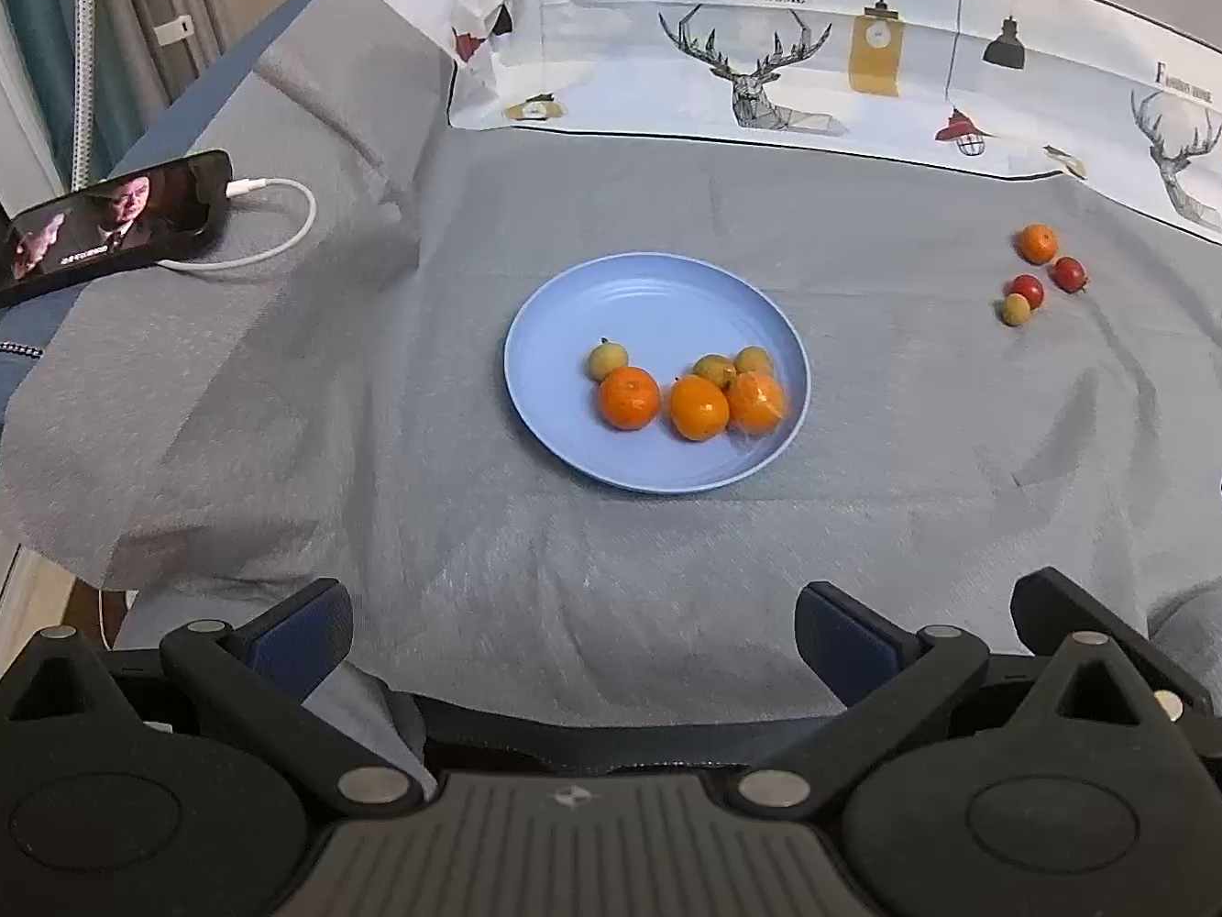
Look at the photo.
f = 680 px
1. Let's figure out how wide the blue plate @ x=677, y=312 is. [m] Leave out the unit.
0.20
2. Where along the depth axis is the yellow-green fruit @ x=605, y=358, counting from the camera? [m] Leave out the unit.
0.43
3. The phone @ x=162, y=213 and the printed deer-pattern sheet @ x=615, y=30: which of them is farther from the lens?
printed deer-pattern sheet
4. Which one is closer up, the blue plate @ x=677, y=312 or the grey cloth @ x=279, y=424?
grey cloth
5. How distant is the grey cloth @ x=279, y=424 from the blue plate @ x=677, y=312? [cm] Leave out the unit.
28
